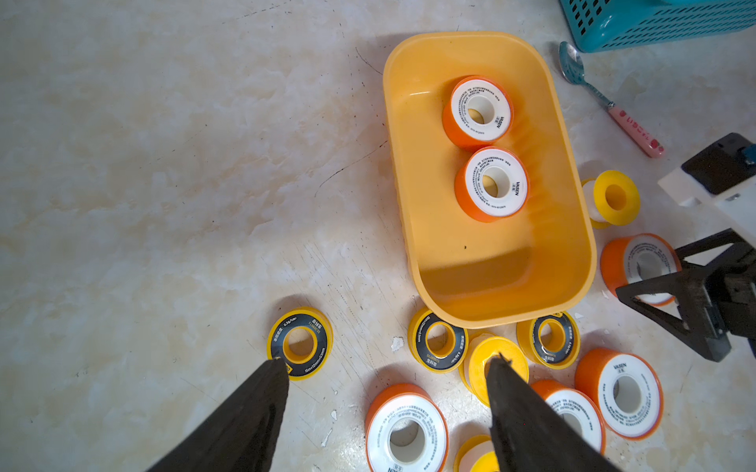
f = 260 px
After turning the printed photo 180 degrees, which side of the pink handle is the matching spool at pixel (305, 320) on, right or left? right
Reading the picture as a north-up map, is the matching spool further south than the pink handle? yes
Would telling the robot to swing its gripper rightward in the camera frame send it toward it or away from it, with respect to the pink handle? toward it
If a loop walks image rows from top to bottom, which of the matching spool or the pink handle does it hit first? the pink handle
